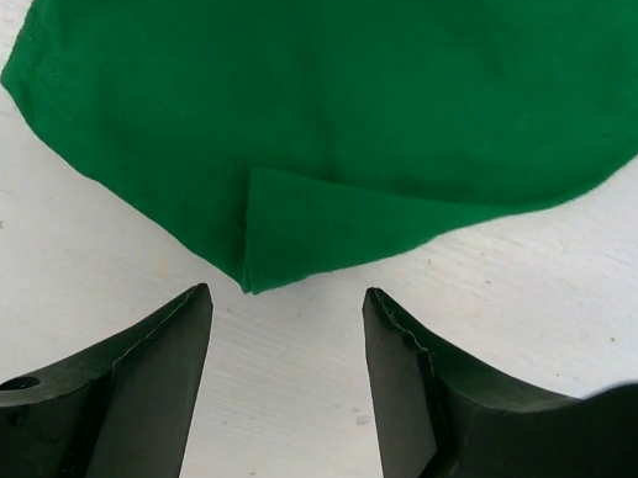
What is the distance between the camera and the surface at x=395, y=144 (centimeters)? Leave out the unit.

16.8

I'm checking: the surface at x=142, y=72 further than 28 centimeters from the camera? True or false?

false

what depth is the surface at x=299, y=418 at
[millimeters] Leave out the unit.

230

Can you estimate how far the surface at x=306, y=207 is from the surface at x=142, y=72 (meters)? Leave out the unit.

0.071

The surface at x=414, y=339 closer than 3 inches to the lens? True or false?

false

